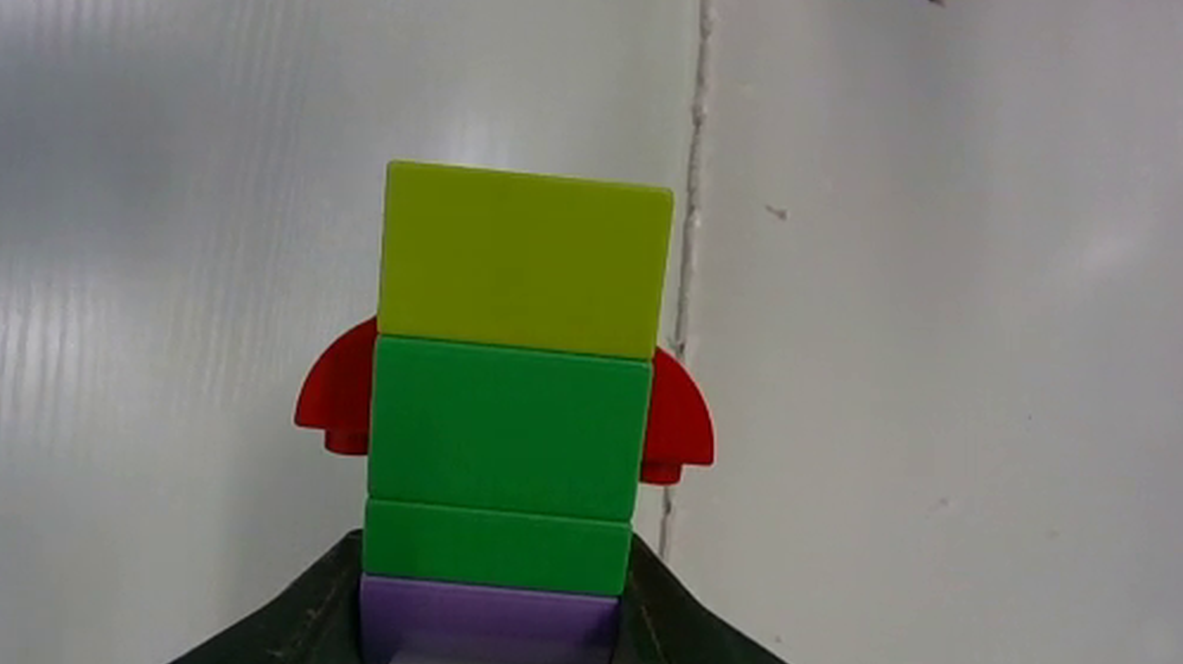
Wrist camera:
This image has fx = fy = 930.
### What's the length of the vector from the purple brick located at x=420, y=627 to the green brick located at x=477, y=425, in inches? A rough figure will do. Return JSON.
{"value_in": 1}

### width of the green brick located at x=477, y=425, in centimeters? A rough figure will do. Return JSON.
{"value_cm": 2}

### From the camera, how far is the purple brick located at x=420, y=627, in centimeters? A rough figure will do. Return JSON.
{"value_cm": 12}

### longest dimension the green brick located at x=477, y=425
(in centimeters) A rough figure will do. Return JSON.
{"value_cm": 3}

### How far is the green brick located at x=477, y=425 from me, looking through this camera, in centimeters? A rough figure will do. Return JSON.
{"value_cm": 11}

